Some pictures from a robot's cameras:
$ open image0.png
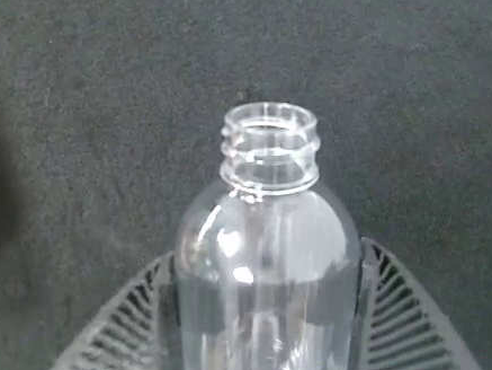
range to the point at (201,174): 0.237 m
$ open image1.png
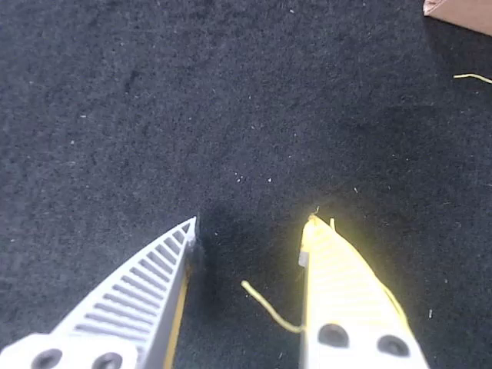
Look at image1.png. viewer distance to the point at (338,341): 0.076 m
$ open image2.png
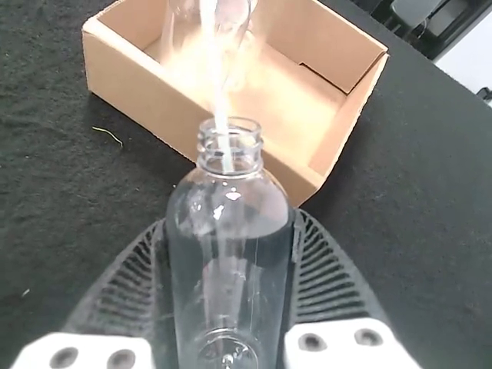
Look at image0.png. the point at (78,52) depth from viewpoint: 0.266 m
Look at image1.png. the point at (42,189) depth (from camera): 0.131 m
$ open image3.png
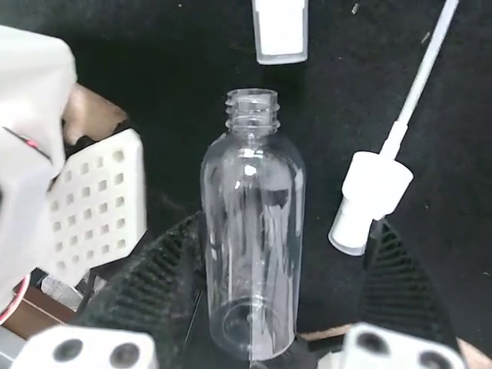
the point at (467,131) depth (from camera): 0.142 m
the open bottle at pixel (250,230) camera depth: 0.115 m
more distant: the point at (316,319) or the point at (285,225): The point at (316,319)
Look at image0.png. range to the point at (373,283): 0.113 m
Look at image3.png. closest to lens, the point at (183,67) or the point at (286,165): The point at (286,165)
